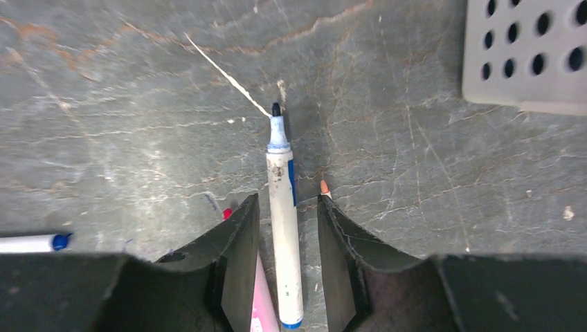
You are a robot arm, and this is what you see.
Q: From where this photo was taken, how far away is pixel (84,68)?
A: 156 millimeters
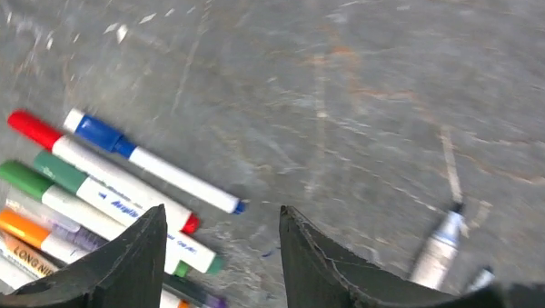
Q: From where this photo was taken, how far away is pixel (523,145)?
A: 259 millimeters
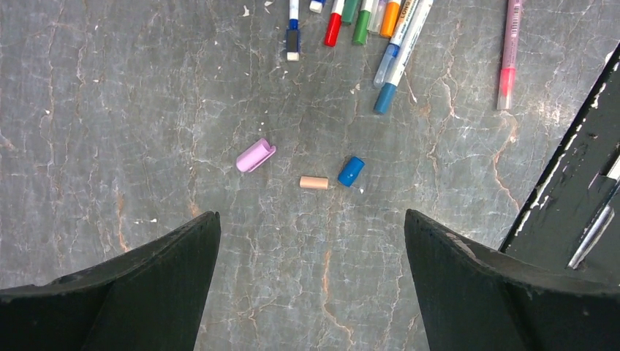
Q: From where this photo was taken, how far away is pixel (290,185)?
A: 358 millimeters
